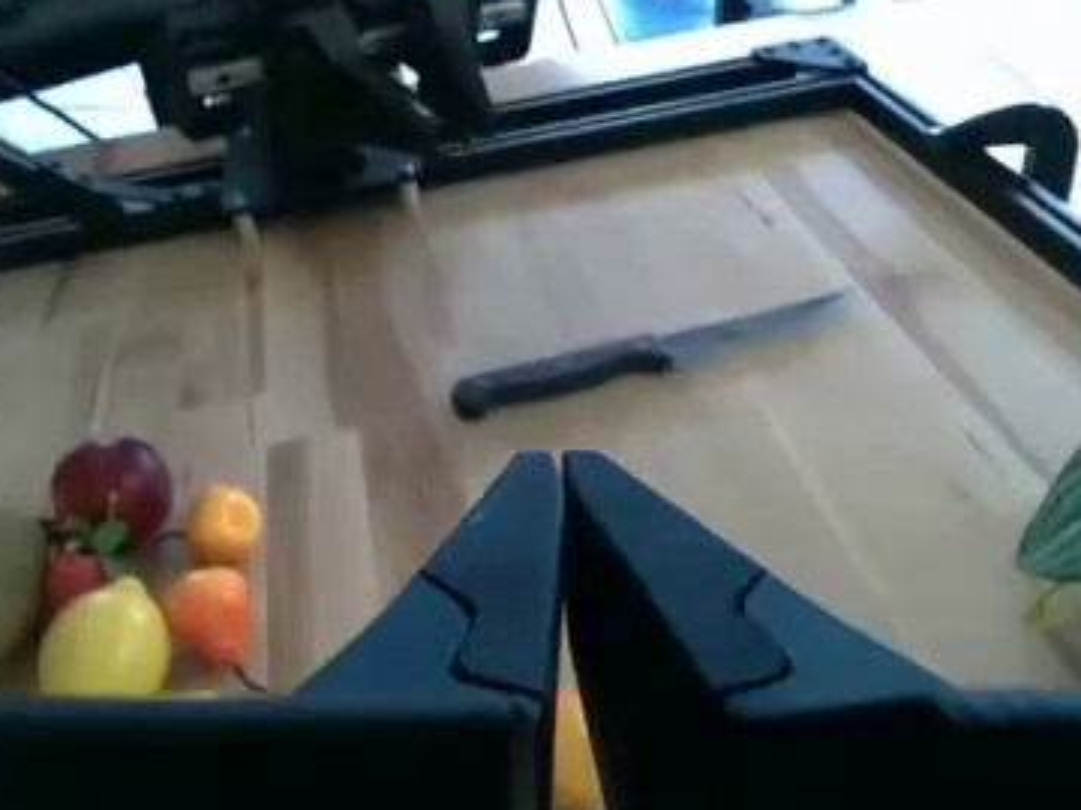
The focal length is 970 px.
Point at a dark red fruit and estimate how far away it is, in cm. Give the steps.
Position in the image: (109, 478)
Endpoints: (60, 462), (168, 506)
Size in the image = √((168 − 60)² + (506 − 462)²) = 117 px
Real size ≈ 4.7 cm
Distance = focal length × real size / size in the image = 970 × 4.7 / 117 = 39.0 cm
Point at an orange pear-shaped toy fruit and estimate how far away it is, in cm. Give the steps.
Position in the image: (208, 598)
Endpoints: (208, 568), (208, 664)
Size in the image = 664 − 568 = 96 px
Real size ≈ 3.4 cm
Distance = focal length × real size / size in the image = 970 × 3.4 / 96 = 34.4 cm
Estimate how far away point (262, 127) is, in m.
0.44
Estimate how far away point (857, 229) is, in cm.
54.8
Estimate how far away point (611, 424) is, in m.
0.44
